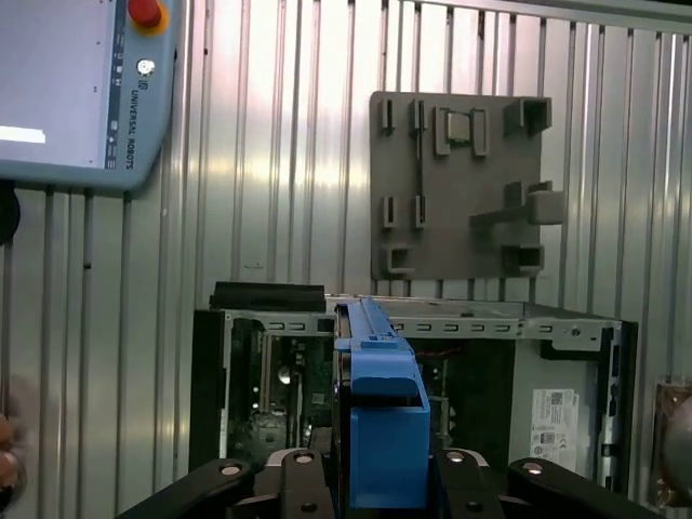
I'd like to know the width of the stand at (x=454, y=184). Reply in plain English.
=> In reality, the stand at (x=454, y=184) is 20.6 cm wide.
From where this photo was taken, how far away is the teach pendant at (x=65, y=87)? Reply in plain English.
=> The distance from the camera to the teach pendant at (x=65, y=87) is 43.3 cm.
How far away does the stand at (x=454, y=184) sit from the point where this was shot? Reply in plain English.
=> From where the picture was taken, the stand at (x=454, y=184) is about 50.7 cm away.
